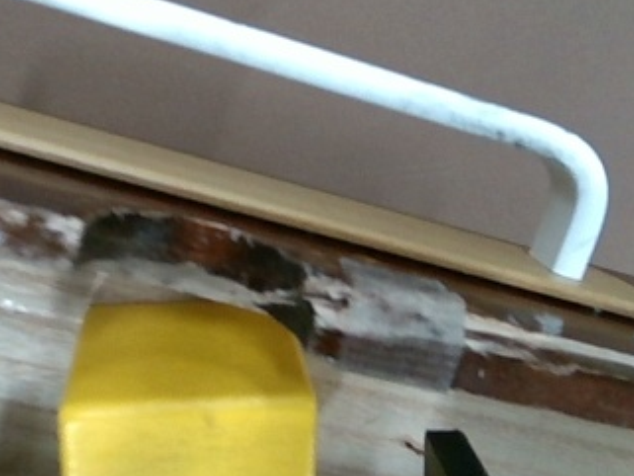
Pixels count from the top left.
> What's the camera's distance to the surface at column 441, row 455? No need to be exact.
14 cm or so.
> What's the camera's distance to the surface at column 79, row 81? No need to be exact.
28 cm or so.
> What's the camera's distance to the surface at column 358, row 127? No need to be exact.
30 cm or so.
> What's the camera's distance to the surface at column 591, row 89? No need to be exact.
32 cm or so.
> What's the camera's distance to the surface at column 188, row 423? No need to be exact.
15 cm or so.
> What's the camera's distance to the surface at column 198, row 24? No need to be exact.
14 cm or so.
